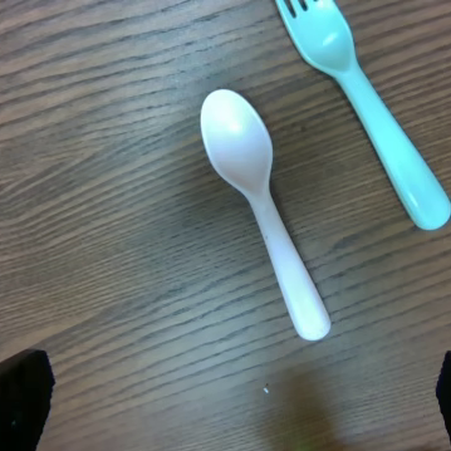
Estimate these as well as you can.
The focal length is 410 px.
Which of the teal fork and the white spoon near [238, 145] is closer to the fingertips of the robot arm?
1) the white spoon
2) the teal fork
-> 1
